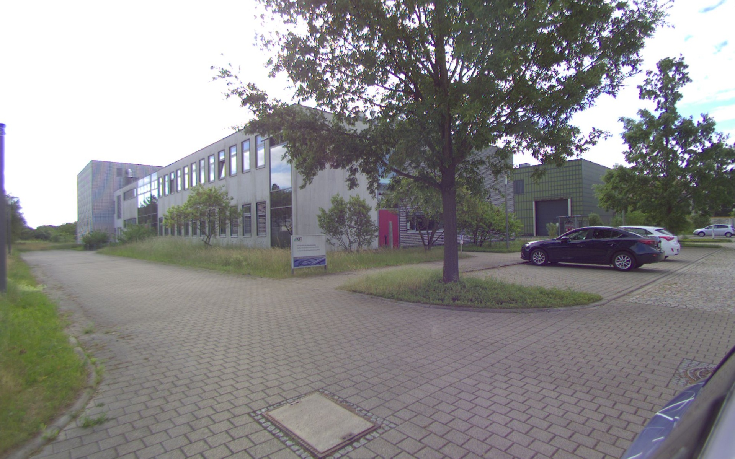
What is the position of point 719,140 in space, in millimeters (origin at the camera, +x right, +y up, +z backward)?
(23561, 5391, -25087)

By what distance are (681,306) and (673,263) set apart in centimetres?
959

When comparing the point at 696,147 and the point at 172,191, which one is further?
the point at 172,191

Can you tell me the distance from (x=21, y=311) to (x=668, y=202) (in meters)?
36.3

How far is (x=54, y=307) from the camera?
24.7 feet

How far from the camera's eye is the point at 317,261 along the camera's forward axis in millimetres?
12272

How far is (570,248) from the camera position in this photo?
1354 centimetres

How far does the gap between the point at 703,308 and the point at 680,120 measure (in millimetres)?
26498

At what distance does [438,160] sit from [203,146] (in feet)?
82.2

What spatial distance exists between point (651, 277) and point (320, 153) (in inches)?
377

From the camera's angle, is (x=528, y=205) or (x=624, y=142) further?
(x=528, y=205)

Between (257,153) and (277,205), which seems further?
(277,205)

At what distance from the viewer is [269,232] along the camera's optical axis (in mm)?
22105

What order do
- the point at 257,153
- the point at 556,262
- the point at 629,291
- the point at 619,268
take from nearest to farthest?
the point at 629,291
the point at 619,268
the point at 556,262
the point at 257,153

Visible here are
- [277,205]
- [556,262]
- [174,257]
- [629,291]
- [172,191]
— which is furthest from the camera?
[172,191]

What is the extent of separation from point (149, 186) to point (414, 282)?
40.8 metres

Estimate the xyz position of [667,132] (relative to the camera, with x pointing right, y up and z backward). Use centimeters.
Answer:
(2142, 630, -2667)

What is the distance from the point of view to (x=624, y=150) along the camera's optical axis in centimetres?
3126

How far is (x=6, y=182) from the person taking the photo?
7.36 m

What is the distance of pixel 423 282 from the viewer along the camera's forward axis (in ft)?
27.3

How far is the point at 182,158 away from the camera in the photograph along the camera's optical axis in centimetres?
3320

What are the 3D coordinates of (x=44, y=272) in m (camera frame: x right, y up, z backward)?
(-13.68, -1.99, -16.36)

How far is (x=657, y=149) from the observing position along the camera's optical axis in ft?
86.0
